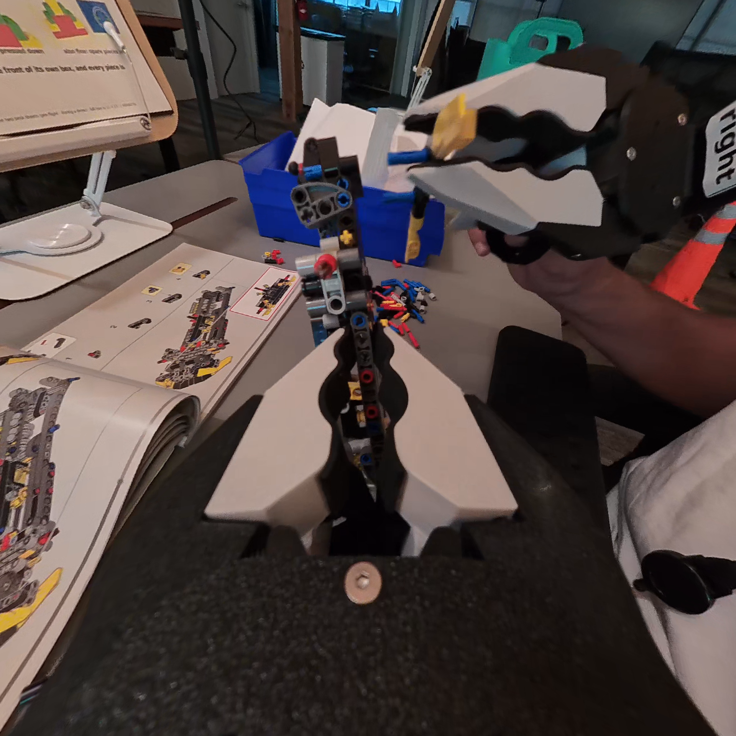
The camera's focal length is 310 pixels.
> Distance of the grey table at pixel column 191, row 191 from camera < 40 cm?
No.
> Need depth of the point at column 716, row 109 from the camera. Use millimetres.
Roughly 779 mm.
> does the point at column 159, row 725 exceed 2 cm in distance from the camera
Yes.
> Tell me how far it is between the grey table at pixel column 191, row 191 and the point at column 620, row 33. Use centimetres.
Roughly 653 cm.
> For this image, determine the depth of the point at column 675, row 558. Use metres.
Roughly 0.20 m.
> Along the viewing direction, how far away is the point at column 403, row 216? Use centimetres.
Roughly 42 cm.
